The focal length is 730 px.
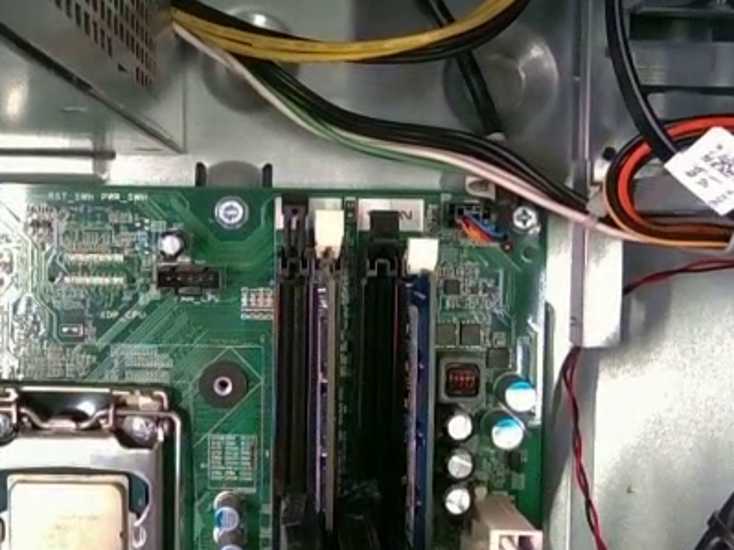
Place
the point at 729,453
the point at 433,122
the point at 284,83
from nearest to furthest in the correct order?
the point at 284,83 < the point at 433,122 < the point at 729,453

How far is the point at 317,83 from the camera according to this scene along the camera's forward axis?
18.1 cm

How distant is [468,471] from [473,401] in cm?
1.6

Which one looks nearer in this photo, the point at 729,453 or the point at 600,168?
the point at 600,168

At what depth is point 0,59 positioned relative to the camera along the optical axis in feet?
0.24

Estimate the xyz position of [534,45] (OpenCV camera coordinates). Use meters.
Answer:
(0.043, -0.060, 0.193)

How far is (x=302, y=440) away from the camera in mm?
165

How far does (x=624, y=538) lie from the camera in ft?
0.69

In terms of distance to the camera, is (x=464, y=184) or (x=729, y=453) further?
(x=729, y=453)

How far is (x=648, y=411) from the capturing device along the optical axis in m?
0.21

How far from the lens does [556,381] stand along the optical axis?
0.20 metres

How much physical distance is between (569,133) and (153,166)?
0.11 meters

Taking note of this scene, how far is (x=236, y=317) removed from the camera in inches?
7.08

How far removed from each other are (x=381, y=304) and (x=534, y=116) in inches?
2.60

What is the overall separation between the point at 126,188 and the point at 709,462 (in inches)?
6.80

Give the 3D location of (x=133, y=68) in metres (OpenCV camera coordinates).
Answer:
(-0.041, -0.036, 0.123)

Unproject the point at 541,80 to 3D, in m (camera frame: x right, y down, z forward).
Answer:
(0.045, -0.051, 0.194)

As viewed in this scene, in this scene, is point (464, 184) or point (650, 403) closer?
point (464, 184)

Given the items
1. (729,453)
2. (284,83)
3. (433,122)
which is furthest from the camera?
(729,453)

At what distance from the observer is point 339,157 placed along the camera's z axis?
0.19 metres

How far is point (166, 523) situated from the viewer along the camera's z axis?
0.18 meters

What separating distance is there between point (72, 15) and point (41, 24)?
1.3cm
